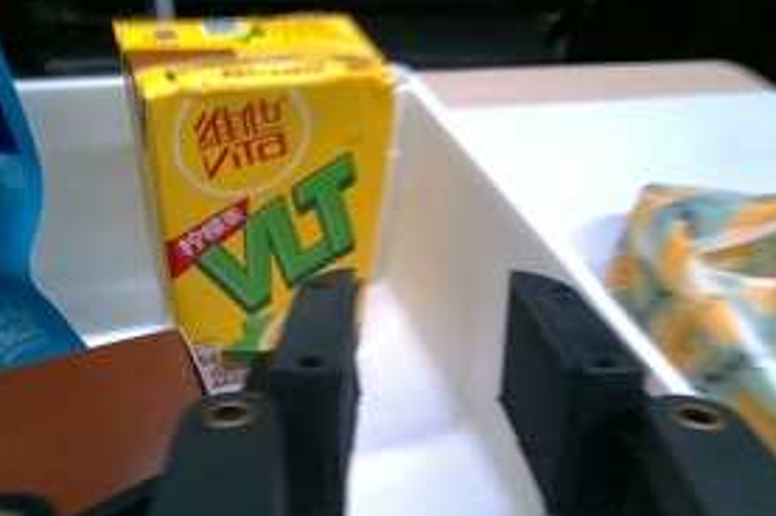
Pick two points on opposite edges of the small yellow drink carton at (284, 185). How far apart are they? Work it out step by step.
Physical size: about 6.3 cm
Endpoints: (153, 209), (385, 167)
Size in pixels = sqrt((385 - 153)^2 + (209 - 167)^2) = 236 px
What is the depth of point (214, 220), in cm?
16.2
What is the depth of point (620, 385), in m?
0.081
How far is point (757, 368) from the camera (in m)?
0.170
